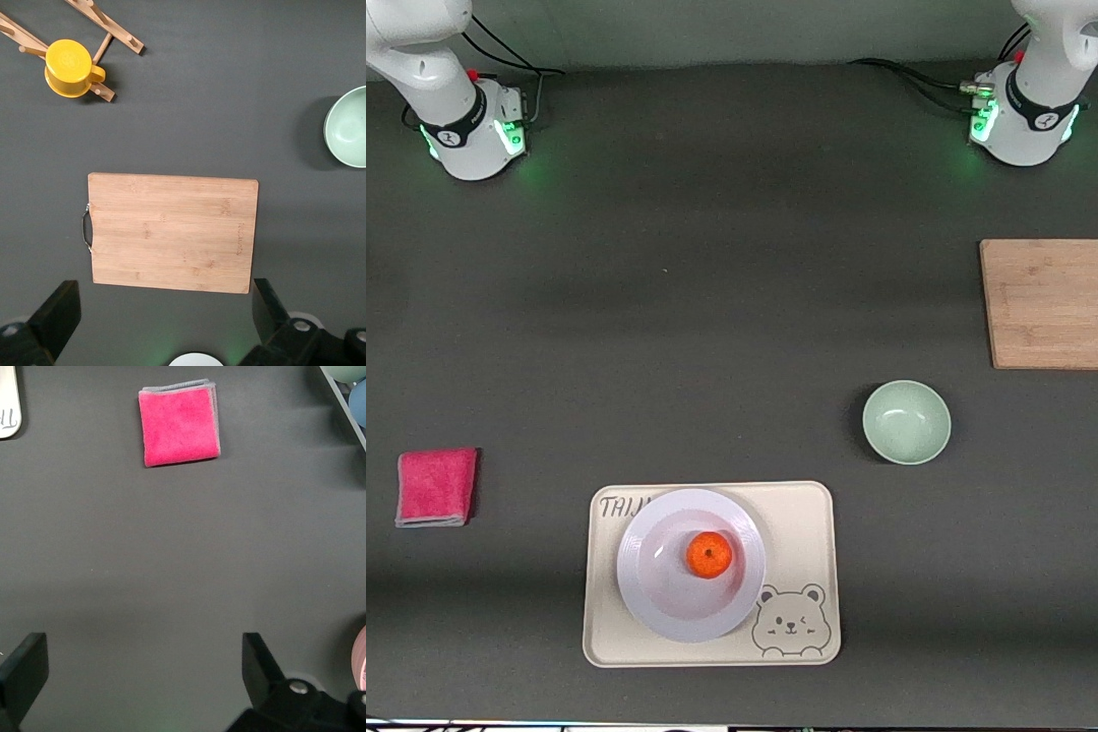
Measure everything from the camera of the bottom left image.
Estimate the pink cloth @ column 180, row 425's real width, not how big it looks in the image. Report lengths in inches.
That'd be about 4.7 inches.
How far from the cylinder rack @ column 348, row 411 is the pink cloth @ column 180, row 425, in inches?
I'd say 10.0 inches.
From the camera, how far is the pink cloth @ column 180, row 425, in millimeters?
521 millimeters, roughly.
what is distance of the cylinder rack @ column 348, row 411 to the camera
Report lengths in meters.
Approximately 0.500 meters.
